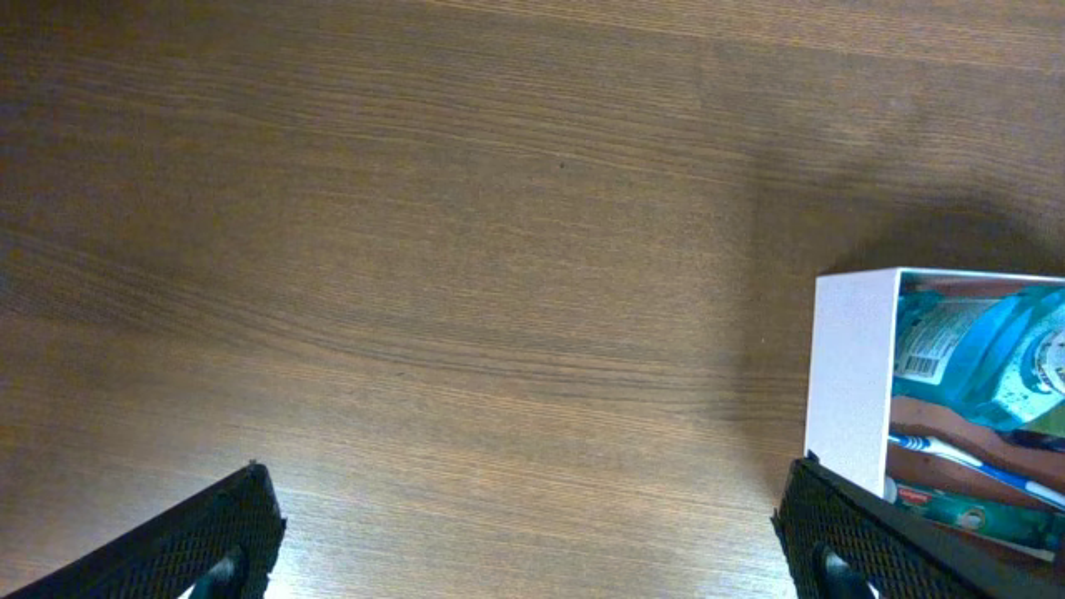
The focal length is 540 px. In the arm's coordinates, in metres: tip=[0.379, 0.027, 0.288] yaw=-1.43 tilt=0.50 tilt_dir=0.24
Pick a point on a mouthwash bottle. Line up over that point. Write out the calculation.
Mouthwash bottle: pixel (977, 343)
Where the gripper would land: (554, 364)
Offset right in the picture ≈ 0.217 m
Offset up in the picture ≈ 0.022 m
Picture right, in the arm's axes = (cos(yaw), sin(yaw)) = (cos(-1.43), sin(-1.43)) = (0.140, -0.990)
Picture up, in the arm's axes = (-sin(yaw), cos(yaw)) = (0.990, 0.140)
Move = offset right · picture right + offset up · picture up = 0.217 · (0.140, -0.990) + 0.022 · (0.990, 0.140) = (0.052, -0.212) m
New position = tip + move = (0.379, 0.027) + (0.052, -0.212) = (0.431, -0.185) m
Length of the move = √(0.052² + (-0.212)²) = 0.218 m
Lined up before the move (within 0.02 m)? 0.218 ≥ 0.02, so no
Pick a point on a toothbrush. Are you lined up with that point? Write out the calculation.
Toothbrush: pixel (929, 446)
Where the gripper would land: (554, 364)
Offset right in the picture ≈ 0.260 m
Offset up in the picture ≈ -0.053 m
Picture right, in the arm's axes = (cos(yaw), sin(yaw)) = (cos(-1.43), sin(-1.43)) = (0.140, -0.990)
Picture up, in the arm's axes = (-sin(yaw), cos(yaw)) = (0.990, 0.140)
Move = offset right · picture right + offset up · picture up = 0.260 · (0.140, -0.990) + (-0.053) · (0.990, 0.140) = (-0.016, -0.265) m
New position = tip + move = (0.379, 0.027) + (-0.016, -0.265) = (0.363, -0.238) m
Length of the move = √((-0.016)² + (-0.265)²) = 0.265 m
Lined up (within 0.02 m)? 0.265 ≥ 0.02, so no
